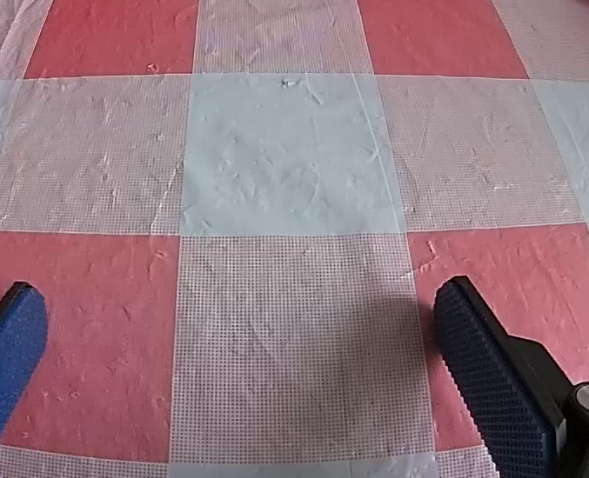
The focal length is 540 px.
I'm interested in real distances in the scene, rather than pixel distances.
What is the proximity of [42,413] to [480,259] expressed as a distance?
111 millimetres

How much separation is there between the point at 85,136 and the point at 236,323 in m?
0.070

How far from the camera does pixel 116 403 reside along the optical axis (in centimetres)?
11.0

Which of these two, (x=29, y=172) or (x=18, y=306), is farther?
(x=29, y=172)

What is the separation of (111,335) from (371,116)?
0.307 feet

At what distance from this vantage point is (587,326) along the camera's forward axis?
0.125m

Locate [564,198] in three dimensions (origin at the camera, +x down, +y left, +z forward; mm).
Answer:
(-9, -79, 143)

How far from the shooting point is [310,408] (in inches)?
4.45

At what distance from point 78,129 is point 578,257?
0.146m

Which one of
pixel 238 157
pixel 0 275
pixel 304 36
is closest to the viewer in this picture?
pixel 0 275

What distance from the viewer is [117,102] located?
0.149 m

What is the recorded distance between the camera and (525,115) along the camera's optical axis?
15.8 centimetres

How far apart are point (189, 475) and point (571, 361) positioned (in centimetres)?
9.4

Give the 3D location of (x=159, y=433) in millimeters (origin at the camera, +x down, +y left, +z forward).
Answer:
(43, 28, 108)

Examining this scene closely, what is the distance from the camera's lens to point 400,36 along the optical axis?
6.70 inches

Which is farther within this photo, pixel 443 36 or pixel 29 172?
pixel 443 36

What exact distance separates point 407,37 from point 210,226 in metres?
0.096

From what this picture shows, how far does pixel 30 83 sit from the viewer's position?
5.90 inches

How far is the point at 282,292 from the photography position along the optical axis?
0.412 feet

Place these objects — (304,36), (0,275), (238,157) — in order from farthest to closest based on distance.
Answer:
(304,36) > (238,157) > (0,275)

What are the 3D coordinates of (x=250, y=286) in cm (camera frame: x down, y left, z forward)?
(1.1, 1.0, 12.6)

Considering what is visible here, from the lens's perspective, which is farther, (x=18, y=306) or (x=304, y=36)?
(x=304, y=36)

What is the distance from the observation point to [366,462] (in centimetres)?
10.8
